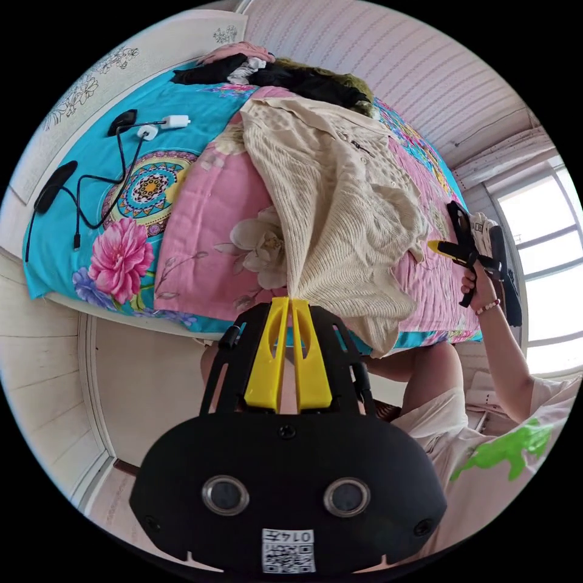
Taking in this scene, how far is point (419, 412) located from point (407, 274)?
1.159 feet

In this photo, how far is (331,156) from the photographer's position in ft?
0.917

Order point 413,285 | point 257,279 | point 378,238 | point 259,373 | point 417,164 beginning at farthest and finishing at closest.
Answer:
point 417,164, point 413,285, point 378,238, point 257,279, point 259,373

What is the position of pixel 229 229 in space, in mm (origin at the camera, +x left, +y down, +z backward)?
(84, -87, -204)

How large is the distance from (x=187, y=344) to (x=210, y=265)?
28.02 inches

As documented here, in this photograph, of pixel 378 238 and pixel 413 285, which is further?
pixel 413 285

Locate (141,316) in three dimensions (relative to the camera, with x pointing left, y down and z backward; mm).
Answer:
(249, 31, -211)

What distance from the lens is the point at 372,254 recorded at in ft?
0.887

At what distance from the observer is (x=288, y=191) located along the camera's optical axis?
8.49 inches

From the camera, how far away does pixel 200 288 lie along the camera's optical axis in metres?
0.194

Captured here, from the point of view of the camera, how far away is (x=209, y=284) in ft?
0.647

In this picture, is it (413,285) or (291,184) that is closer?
(291,184)

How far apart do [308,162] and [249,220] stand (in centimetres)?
17.2

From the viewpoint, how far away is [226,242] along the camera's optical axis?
0.203 metres

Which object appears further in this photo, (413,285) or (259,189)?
(413,285)

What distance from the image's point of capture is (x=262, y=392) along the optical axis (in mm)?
63

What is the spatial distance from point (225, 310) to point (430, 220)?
0.731 m

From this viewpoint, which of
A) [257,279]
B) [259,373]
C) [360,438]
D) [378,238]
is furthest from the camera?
[378,238]

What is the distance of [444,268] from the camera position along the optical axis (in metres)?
0.434

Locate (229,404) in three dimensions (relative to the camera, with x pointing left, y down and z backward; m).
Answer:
(0.025, 0.043, -0.058)

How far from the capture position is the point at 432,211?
19.59 inches

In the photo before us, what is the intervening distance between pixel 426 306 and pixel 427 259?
138 mm

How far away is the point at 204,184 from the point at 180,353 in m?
0.793
